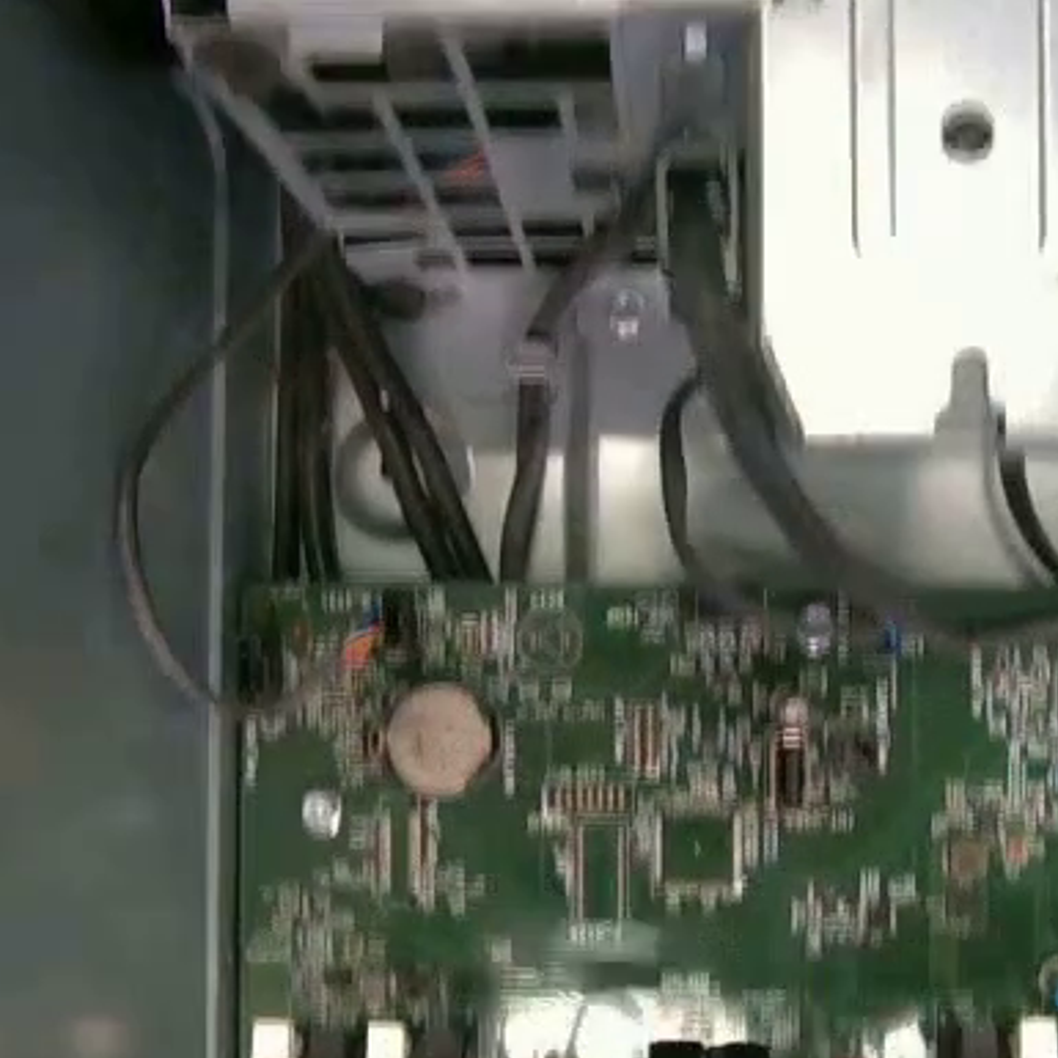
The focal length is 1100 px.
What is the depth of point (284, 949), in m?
0.209
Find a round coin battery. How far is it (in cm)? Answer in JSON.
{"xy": [438, 740], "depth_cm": 20.4}
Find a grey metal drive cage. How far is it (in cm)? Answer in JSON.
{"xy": [957, 243], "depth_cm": 12.7}
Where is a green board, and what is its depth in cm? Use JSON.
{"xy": [682, 823], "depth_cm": 20.8}
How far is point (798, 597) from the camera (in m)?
0.207
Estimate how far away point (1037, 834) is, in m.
0.206
